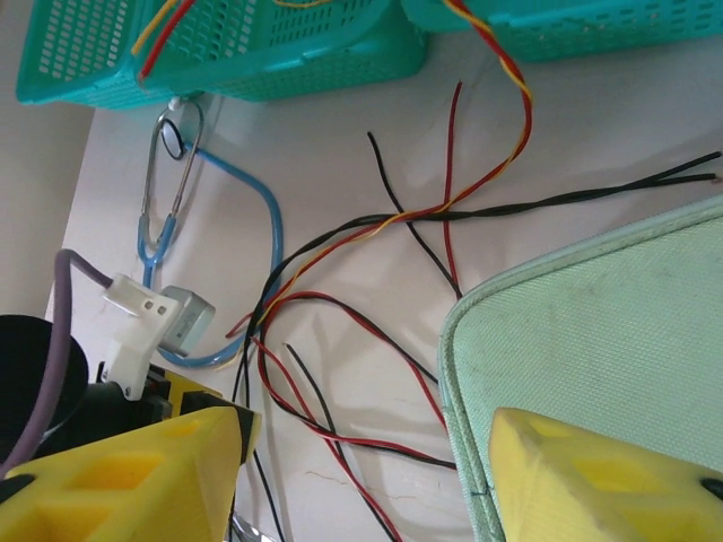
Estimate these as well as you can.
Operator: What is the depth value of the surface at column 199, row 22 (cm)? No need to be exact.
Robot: 41 cm
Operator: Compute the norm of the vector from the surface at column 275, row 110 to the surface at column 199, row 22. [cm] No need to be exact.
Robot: 10 cm
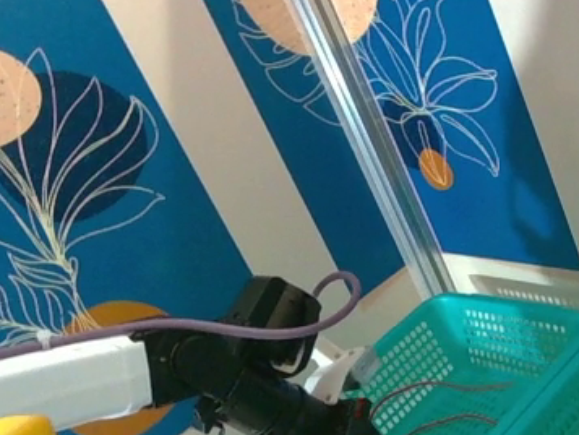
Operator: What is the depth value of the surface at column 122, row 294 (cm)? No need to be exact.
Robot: 75 cm
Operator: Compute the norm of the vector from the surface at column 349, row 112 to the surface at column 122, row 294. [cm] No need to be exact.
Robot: 37 cm
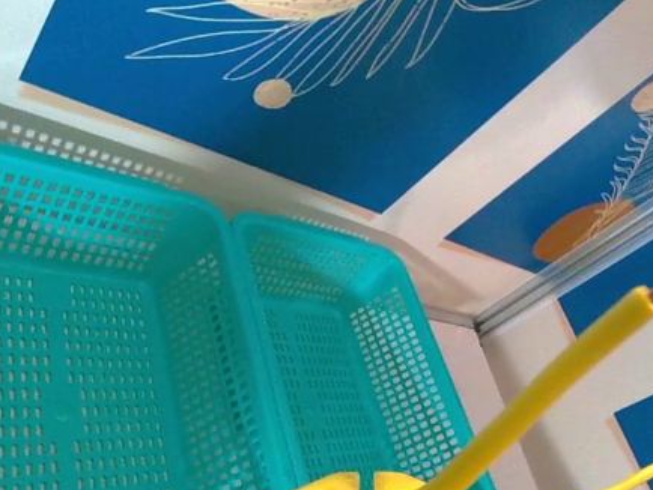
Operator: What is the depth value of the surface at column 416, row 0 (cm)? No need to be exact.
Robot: 51 cm
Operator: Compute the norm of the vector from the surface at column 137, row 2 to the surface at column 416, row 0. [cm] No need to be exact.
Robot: 22 cm
